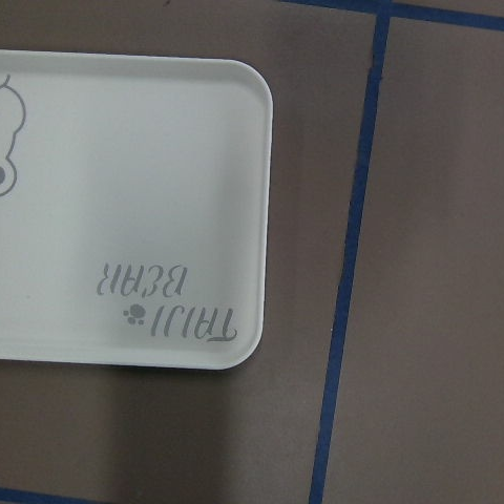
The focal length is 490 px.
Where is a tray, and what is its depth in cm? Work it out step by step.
Position in the image: (116, 170)
Edges: (105, 363), (117, 55)
Size in the image = √((117 - 105)² + (363 - 55)²) = 308 px
Real size ≈ 22.5 cm
Distance = focal length · real size / size in the image = 490 · 22.5 / 308 = 35.8 cm
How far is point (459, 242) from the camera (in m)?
0.362
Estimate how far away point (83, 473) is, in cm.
36.3
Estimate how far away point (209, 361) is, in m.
0.356
